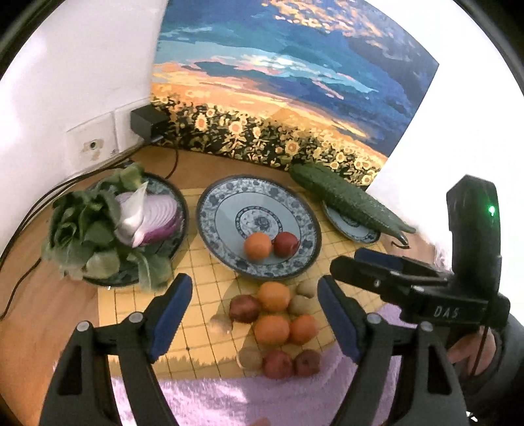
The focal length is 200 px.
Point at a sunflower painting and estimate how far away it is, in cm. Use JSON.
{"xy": [271, 83], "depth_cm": 26.7}
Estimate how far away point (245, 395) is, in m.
0.14
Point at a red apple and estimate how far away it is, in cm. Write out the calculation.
Position in the image: (286, 244)
Endpoints: (286, 231), (286, 258)
Apparent size = 258 - 231 = 27 px
True size: about 3.3 cm
Distance from the camera = focal length * true size / apparent size = 200 * 3.3 / 27 = 24.4 cm
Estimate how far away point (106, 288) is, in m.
0.17
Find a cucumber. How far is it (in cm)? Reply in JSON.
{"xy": [343, 196], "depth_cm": 31.2}
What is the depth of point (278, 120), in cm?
31.8
